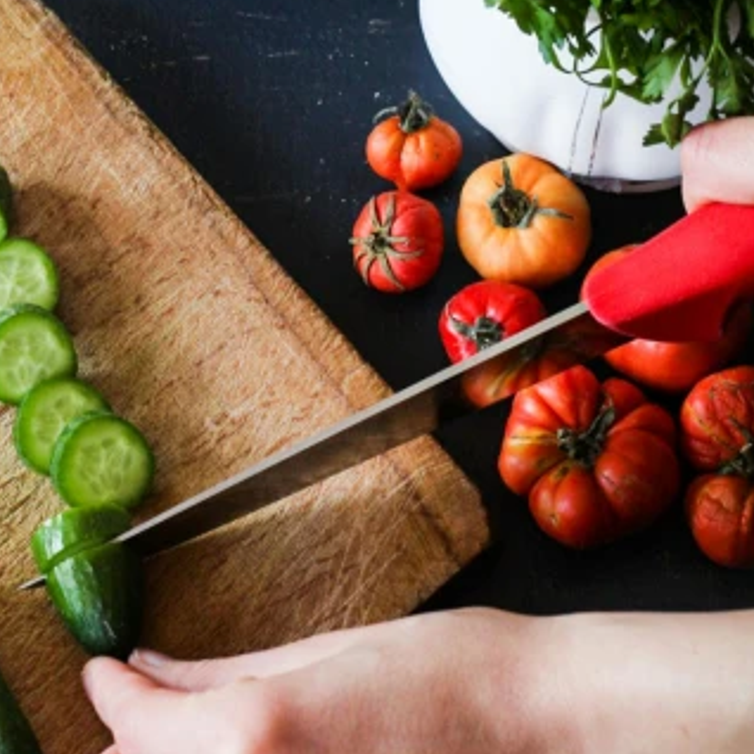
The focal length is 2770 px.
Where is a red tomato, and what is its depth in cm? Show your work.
Location: (589, 458)
Endpoints: (515, 401), (665, 510)
Span in the image = √((665 - 515)² + (510 - 401)²) = 185 px
Real span ≈ 5.6 cm
Distance from the camera = focal length · real span / span in the image = 2770 · 5.6 / 185 = 83.8 cm
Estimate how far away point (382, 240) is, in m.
0.865
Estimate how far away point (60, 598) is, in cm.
80.6
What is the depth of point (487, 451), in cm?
86.2
